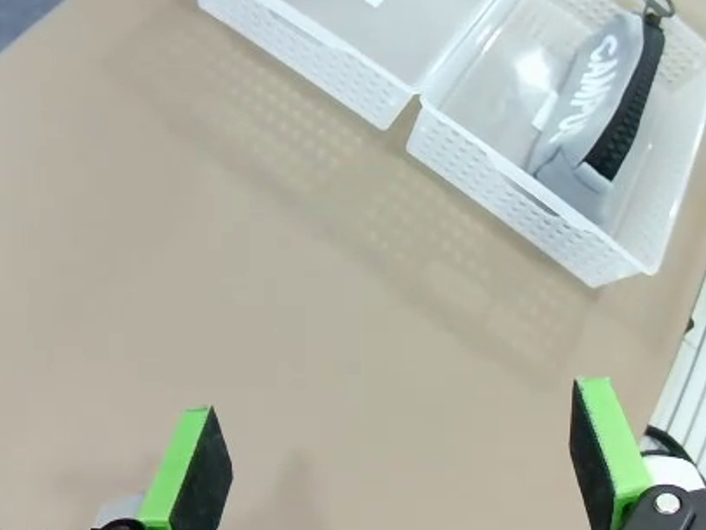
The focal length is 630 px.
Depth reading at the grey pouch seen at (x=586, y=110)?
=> 0.495 m
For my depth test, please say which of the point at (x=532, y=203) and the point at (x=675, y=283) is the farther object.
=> the point at (x=675, y=283)
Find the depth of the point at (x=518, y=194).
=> 0.449 m
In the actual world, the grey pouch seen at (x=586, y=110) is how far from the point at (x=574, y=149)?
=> 0.056 m
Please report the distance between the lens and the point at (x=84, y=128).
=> 0.437 m
